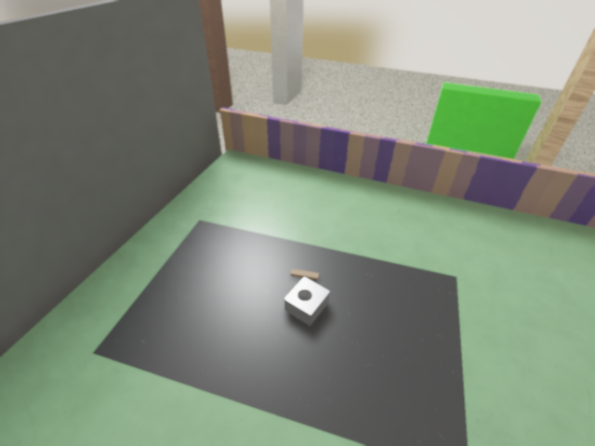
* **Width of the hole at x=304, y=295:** 3 centimetres
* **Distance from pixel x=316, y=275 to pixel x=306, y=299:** 7 centimetres
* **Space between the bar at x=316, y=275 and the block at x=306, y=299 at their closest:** 3 centimetres
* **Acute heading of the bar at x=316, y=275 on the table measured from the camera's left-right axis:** 12°
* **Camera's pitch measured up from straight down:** 49°
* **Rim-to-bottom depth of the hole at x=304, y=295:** 3 centimetres
